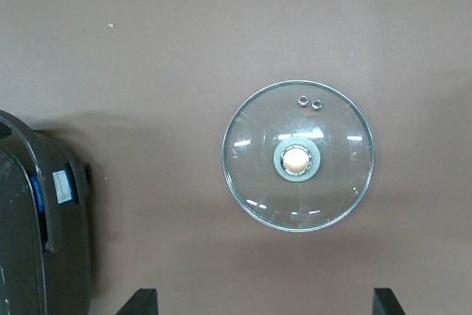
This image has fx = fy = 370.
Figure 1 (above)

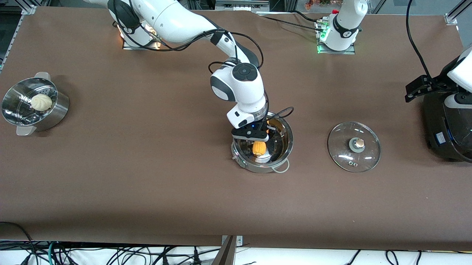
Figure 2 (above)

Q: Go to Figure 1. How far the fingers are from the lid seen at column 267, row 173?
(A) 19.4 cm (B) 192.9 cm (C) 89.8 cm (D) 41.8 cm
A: (D) 41.8 cm
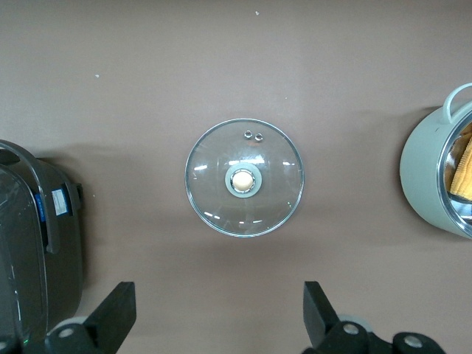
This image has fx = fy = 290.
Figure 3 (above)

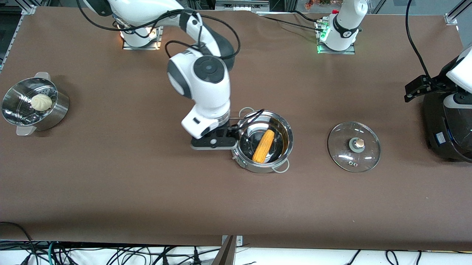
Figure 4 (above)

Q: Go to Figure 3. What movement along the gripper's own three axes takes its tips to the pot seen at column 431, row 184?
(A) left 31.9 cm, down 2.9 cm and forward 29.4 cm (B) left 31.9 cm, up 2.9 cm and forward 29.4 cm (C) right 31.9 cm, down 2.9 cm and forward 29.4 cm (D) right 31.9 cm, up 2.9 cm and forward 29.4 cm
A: (D) right 31.9 cm, up 2.9 cm and forward 29.4 cm
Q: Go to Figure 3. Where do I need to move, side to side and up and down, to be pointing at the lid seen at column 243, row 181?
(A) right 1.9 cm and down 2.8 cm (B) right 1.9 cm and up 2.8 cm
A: (B) right 1.9 cm and up 2.8 cm
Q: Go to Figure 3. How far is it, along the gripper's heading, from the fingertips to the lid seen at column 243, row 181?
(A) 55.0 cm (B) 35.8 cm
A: (B) 35.8 cm
